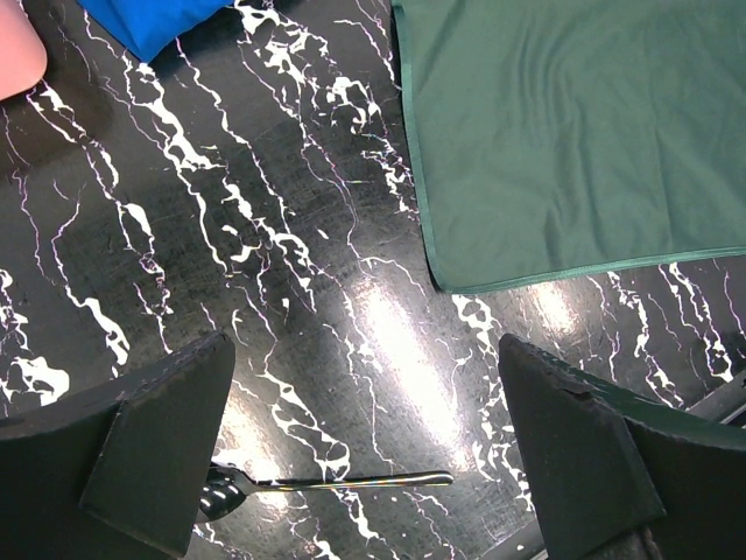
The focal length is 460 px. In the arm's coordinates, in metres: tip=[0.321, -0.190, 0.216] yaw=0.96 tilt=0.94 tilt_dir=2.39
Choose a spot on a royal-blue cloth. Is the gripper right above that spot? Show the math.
Royal-blue cloth: pixel (143, 23)
Where the gripper would land: (322, 324)
Offset right in the picture: about -0.126 m
Offset up in the picture: about 0.201 m
Picture right, in the arm's axes = (cos(yaw), sin(yaw)) = (cos(0.96), sin(0.96)) = (0.574, 0.819)
Picture up, in the arm's axes = (-sin(yaw), cos(yaw)) = (-0.819, 0.574)
Move = offset right * picture right + offset up * picture up = -0.126 * (0.574, 0.819) + 0.201 * (-0.819, 0.574) = (-0.237, 0.012) m
Target = tip + move = (0.321, -0.190) + (-0.237, 0.012) = (0.084, -0.178) m
Length of the move = sqrt((-0.237)^2 + 0.012^2) = 0.237 m
Lined up (within 0.02 m)? 0.237 >= 0.02, so no
